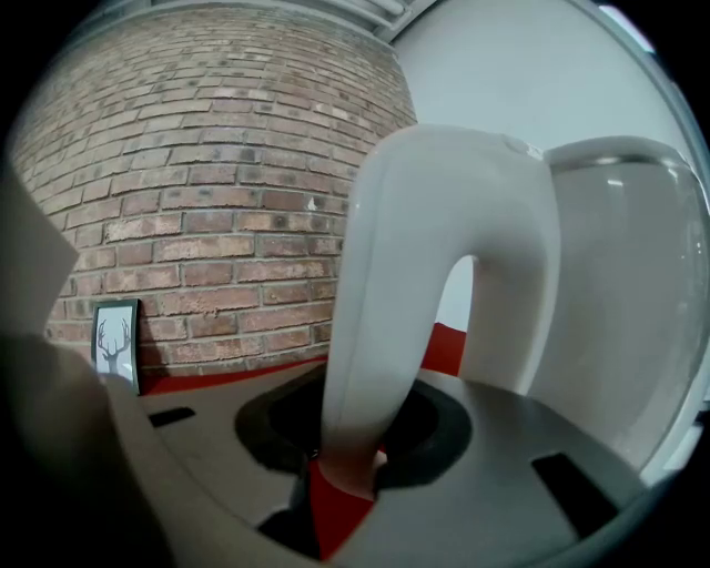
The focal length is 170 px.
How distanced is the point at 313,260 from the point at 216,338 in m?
0.30

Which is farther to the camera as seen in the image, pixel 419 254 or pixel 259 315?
pixel 259 315

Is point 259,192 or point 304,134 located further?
point 304,134

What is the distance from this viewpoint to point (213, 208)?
0.29 m

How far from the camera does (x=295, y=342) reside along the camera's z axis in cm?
40.3

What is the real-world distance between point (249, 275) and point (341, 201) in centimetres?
31.4

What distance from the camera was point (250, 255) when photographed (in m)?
0.34

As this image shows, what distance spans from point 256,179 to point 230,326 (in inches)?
13.91

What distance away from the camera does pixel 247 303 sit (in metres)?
0.34

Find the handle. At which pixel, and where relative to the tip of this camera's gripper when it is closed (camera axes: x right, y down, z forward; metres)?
(422, 276), offset (0.030, -0.055, -0.051)

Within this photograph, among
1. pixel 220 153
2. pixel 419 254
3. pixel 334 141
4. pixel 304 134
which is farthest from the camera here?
pixel 334 141

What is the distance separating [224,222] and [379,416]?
0.43m

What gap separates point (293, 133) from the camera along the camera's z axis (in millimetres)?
363

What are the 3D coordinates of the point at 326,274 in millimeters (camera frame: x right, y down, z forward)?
(-73, -18, 441)

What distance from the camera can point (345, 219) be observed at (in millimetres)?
463

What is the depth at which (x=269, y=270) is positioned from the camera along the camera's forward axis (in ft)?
1.20

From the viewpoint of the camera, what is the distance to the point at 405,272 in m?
0.06

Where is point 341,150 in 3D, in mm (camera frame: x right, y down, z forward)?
(-40, -403, 439)
